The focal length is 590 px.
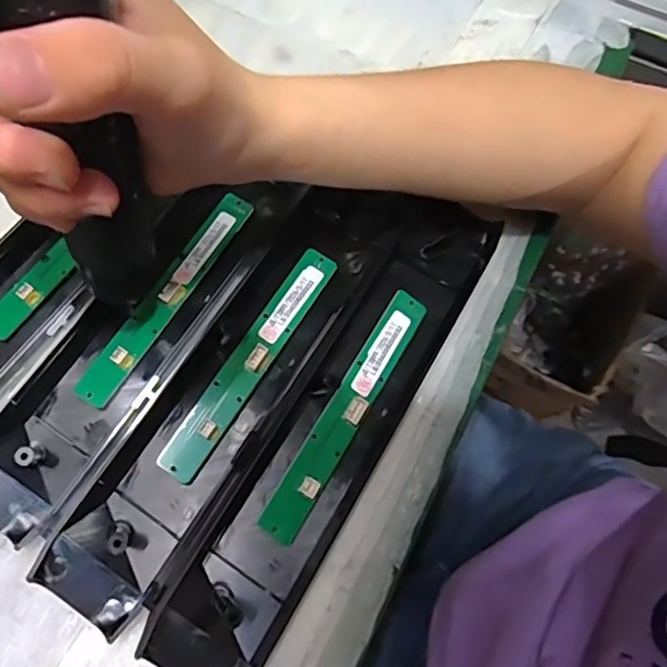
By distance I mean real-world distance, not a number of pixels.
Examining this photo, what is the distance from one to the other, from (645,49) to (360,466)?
362 millimetres

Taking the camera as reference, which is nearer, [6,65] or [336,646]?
[6,65]

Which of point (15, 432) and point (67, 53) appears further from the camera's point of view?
point (15, 432)

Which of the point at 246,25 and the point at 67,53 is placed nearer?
the point at 67,53

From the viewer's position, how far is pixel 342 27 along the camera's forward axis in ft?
1.284

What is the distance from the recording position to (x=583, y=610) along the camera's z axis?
353mm

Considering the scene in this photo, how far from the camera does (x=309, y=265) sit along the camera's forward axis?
0.321m

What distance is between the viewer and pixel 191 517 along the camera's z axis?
0.921ft

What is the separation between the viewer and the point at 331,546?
0.965 ft

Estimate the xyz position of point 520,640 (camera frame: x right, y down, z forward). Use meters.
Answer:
(0.106, 0.178, 0.386)

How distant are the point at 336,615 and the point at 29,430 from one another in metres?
0.171

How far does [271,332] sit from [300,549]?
10.4cm

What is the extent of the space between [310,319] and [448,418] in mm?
87

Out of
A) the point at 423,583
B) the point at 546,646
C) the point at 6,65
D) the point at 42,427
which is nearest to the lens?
the point at 6,65

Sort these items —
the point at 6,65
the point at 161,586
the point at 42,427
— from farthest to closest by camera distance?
1. the point at 42,427
2. the point at 161,586
3. the point at 6,65

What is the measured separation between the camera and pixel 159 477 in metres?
0.286

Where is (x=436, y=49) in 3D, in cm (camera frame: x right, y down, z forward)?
(6.7, -18.9, 38.9)

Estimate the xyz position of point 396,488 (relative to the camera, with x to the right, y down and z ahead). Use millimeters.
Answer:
(29, 75, 306)

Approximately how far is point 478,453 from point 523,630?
0.444ft

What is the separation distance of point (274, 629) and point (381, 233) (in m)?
0.207

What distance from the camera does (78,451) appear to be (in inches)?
11.09

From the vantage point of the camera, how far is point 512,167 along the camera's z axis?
281mm

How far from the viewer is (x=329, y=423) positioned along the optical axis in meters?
0.294
